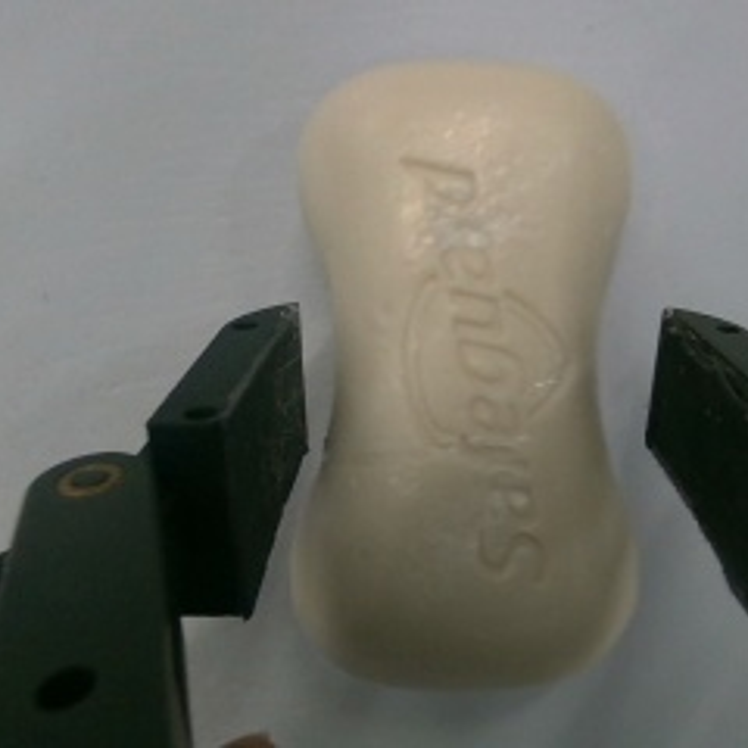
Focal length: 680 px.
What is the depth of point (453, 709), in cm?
11.9
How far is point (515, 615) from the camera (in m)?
0.091
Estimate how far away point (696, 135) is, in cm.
12.8
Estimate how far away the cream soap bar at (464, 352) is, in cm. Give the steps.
Real size: about 9.0 cm
Edge pixels: (464, 63), (464, 687)
Size in the image = 687 - 63 = 624 px
Depth = focal length * real size / size in the image = 680 * 9.0 / 624 = 9.8 cm
